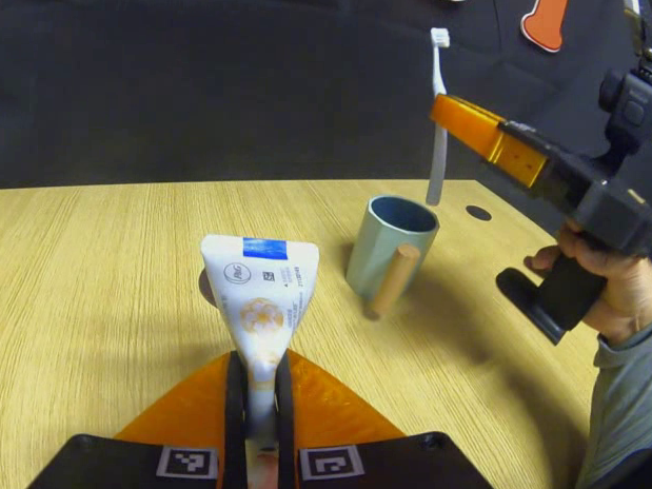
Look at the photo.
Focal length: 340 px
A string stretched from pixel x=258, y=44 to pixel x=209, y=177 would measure 10.0 inches.
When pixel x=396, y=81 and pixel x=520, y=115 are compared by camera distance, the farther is pixel x=520, y=115.
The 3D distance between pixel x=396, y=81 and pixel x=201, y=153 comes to 13.4 inches.
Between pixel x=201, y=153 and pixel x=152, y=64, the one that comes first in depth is pixel x=152, y=64.
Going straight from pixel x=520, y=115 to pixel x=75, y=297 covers 34.6 inches.
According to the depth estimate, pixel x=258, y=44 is 14.2 inches from the camera.
